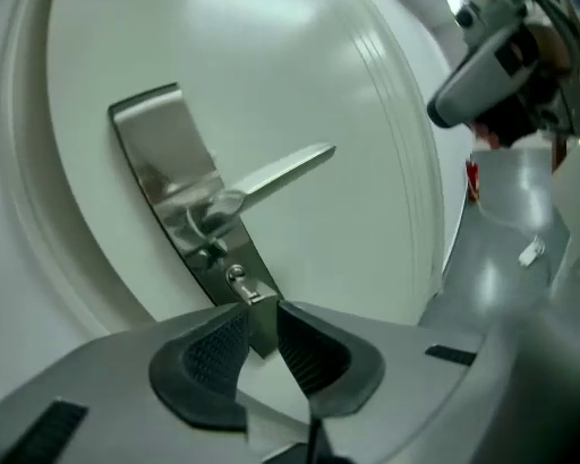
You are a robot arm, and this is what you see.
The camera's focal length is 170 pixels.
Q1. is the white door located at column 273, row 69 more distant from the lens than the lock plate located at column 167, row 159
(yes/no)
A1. Yes

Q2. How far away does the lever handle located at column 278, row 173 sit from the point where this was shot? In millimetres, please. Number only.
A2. 113

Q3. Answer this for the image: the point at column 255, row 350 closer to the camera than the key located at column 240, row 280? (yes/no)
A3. No

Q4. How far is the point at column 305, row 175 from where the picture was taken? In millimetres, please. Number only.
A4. 216

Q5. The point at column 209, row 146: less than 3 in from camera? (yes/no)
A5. No

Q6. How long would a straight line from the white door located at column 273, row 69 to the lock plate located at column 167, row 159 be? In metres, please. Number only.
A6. 0.184

